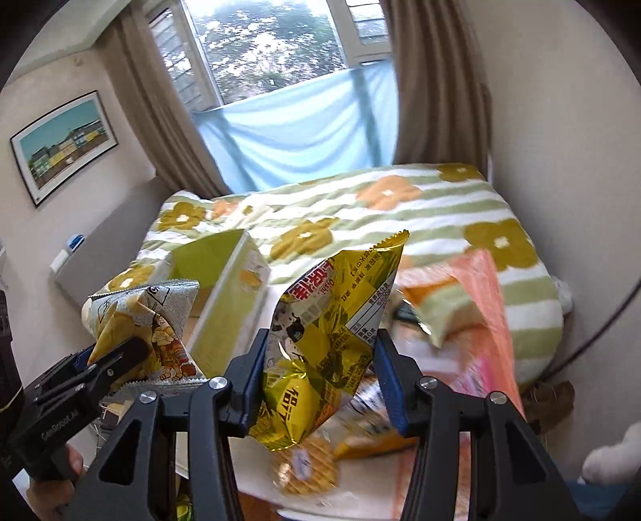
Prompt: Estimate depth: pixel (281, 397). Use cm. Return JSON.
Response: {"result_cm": 9.7}

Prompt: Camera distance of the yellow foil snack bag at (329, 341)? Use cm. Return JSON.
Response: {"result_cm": 12.7}

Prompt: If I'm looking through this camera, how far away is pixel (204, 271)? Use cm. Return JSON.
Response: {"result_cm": 59.6}

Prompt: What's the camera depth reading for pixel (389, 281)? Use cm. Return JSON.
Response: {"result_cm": 12.9}

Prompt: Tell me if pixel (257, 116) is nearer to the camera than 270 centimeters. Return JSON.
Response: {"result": true}

